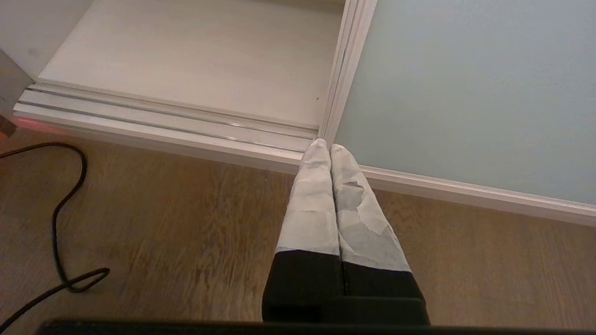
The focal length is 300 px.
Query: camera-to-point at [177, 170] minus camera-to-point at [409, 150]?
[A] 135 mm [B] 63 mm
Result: A
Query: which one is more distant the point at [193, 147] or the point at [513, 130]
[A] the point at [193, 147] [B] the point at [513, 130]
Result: A
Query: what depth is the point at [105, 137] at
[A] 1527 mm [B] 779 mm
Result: B
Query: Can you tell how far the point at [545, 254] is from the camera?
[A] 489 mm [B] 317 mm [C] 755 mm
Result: C
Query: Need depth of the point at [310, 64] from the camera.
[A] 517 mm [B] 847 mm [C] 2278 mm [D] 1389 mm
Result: B
